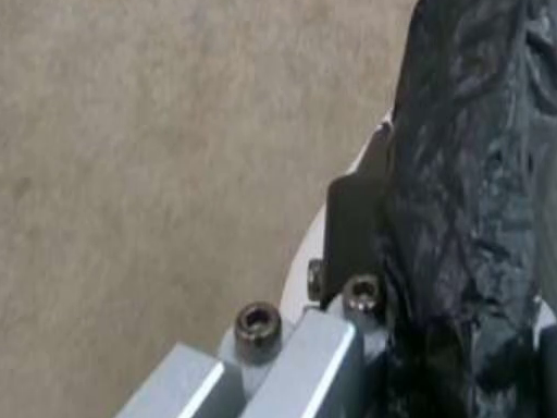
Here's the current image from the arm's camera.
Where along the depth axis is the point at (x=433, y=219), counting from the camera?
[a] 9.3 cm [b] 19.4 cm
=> a
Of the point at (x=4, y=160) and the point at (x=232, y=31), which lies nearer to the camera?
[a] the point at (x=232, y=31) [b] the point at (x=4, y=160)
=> b
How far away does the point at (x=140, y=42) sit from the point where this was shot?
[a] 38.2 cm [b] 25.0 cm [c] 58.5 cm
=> c
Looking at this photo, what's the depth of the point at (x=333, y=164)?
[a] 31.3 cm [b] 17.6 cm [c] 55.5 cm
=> c
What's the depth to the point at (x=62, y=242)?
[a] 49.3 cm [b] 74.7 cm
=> a
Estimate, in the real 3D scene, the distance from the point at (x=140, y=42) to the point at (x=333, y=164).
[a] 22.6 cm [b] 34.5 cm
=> a
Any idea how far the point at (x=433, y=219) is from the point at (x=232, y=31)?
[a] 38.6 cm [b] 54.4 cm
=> b
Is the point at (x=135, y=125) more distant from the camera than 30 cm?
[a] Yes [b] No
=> a
